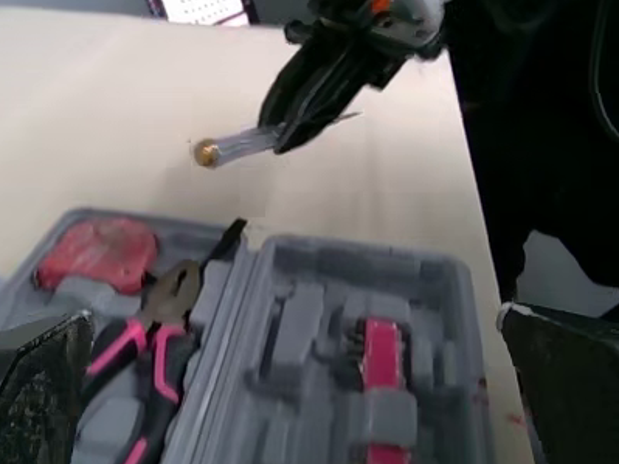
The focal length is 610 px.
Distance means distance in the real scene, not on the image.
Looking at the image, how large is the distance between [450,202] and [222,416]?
25.3 centimetres

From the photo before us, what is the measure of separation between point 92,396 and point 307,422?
0.10 m

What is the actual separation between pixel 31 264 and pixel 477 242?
0.27m

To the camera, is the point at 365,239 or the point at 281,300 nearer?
the point at 281,300

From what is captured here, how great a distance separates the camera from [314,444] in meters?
0.25

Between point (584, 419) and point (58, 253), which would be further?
point (58, 253)

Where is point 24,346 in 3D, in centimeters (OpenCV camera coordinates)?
(-3.6, 1.4, 7.2)

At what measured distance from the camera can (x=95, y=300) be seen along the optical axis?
299mm

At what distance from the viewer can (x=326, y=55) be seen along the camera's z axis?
335 mm

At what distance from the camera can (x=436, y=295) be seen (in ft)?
1.10

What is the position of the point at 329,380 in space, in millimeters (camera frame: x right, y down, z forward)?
(10, 69, 281)

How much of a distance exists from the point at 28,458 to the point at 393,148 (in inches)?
18.12

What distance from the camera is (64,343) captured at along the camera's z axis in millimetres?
86

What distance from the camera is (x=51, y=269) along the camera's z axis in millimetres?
317

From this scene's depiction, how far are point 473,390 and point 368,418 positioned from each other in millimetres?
50

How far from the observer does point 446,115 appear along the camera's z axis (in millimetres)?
563

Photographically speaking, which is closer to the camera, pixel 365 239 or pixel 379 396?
pixel 379 396

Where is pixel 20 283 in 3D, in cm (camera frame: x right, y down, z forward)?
(-15.5, 2.7, 31.1)

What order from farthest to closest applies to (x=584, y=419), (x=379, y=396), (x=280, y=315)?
1. (x=280, y=315)
2. (x=379, y=396)
3. (x=584, y=419)

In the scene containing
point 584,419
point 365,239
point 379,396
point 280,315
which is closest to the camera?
point 584,419

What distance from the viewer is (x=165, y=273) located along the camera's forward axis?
322mm

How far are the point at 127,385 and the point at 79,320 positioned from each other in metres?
0.19

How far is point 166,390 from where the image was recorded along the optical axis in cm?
25.5
